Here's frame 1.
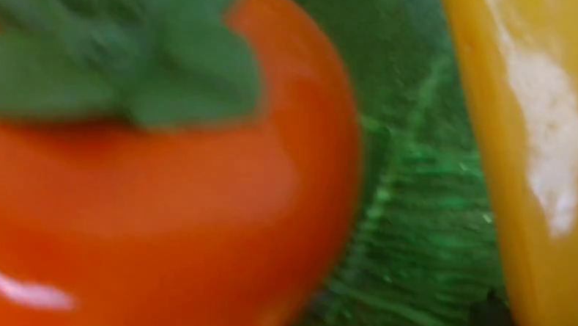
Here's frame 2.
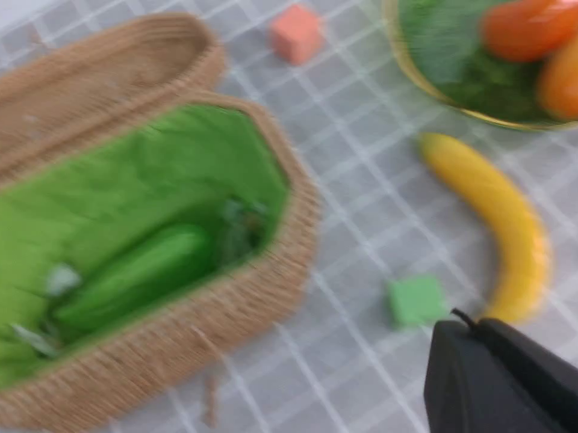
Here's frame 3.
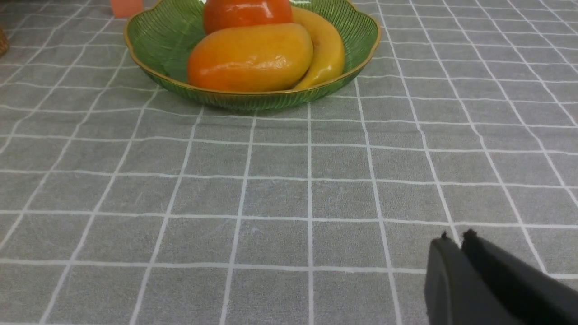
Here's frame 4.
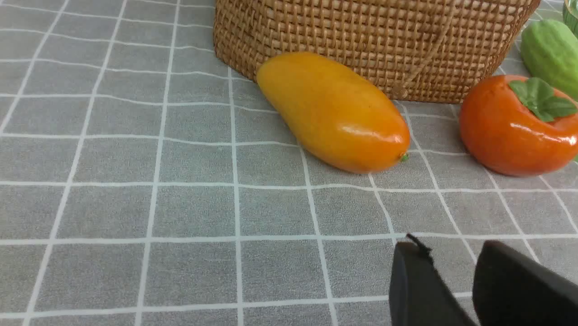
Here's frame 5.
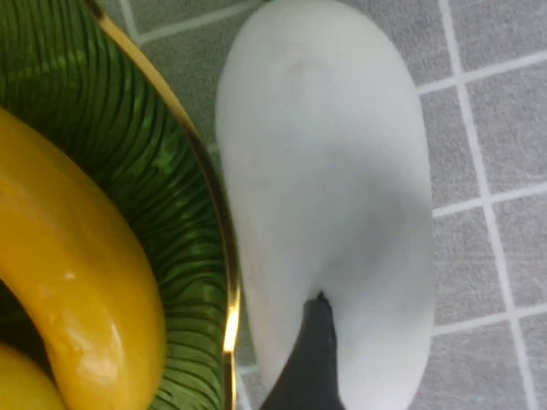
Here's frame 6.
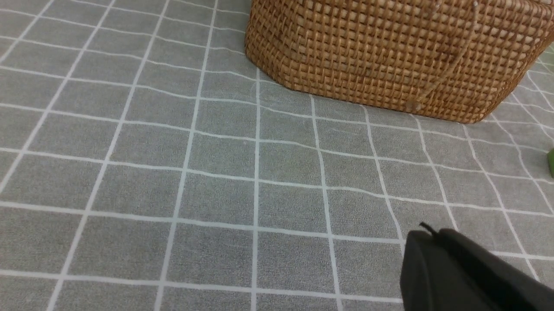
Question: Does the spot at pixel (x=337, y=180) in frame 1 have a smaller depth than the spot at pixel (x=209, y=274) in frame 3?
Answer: Yes

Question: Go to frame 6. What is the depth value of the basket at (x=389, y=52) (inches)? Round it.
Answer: About 13 inches

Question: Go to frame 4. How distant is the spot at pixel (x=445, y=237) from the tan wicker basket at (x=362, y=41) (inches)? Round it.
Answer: About 6 inches

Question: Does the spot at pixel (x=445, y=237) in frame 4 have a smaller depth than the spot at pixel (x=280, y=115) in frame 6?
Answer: Yes

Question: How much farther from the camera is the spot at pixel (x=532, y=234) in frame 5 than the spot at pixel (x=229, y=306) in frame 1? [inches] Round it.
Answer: 3 inches

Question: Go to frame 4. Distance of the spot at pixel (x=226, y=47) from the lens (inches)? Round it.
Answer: About 14 inches

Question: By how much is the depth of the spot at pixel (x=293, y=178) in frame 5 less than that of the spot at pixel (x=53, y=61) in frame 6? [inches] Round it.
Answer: 7 inches

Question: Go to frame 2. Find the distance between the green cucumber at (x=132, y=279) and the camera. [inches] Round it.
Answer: About 16 inches

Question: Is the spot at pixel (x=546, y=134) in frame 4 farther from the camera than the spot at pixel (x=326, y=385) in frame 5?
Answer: Yes

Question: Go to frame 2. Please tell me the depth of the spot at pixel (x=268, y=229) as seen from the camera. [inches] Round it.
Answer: About 16 inches

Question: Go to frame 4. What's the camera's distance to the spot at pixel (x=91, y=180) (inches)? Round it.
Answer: About 10 inches

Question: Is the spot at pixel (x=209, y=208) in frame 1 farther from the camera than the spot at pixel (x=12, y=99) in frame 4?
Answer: No

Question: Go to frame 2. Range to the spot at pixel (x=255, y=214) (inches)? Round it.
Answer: About 16 inches

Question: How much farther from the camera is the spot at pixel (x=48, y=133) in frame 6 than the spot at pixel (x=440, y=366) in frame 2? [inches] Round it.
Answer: 6 inches

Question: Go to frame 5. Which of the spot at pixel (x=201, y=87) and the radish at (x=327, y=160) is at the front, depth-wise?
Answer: The radish at (x=327, y=160)

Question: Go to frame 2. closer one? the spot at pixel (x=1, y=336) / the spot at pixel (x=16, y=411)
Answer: The spot at pixel (x=16, y=411)

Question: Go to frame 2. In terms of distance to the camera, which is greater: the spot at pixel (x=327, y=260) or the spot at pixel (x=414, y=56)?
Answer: The spot at pixel (x=414, y=56)

